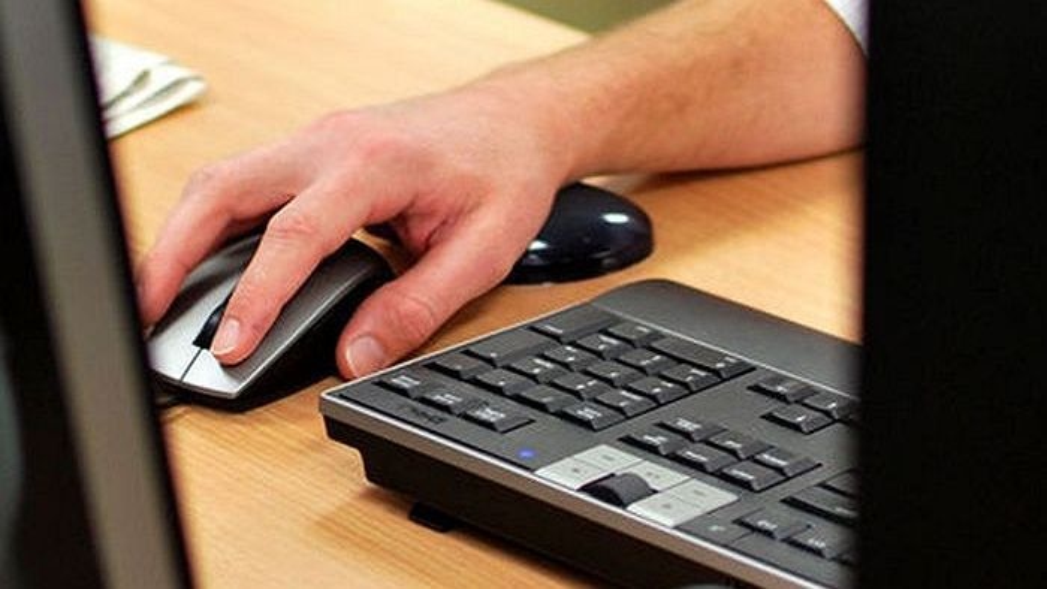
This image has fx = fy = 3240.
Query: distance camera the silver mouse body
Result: 46.1 inches.
